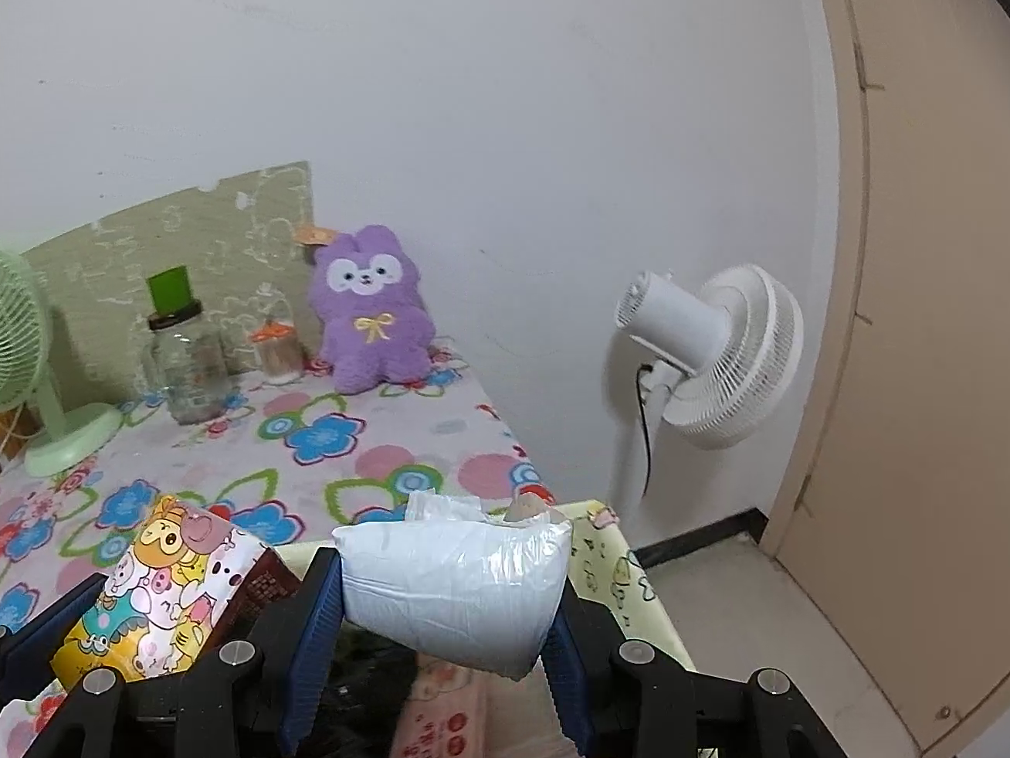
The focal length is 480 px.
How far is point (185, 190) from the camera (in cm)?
51.5
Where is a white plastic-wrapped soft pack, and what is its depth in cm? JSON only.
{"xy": [449, 582], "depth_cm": 9.6}
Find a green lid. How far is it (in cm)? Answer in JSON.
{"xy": [171, 287], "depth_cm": 46.5}
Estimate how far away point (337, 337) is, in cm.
54.2
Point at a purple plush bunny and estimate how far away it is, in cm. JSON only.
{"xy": [364, 297], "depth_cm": 53.7}
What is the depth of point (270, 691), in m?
0.07
